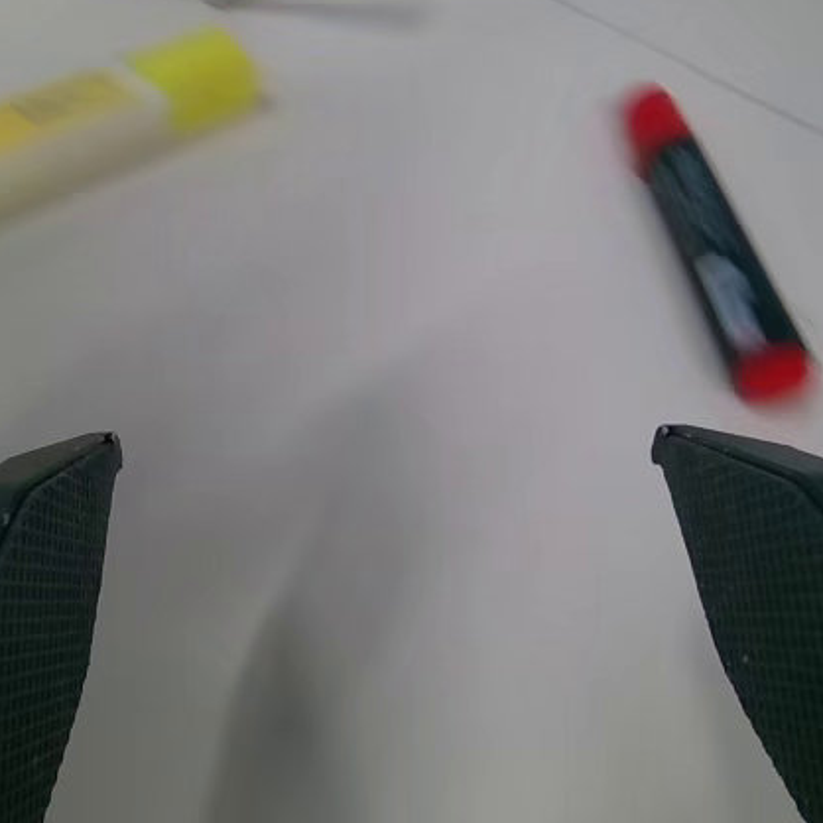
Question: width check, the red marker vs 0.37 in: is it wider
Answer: yes

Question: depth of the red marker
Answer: 7.5 in

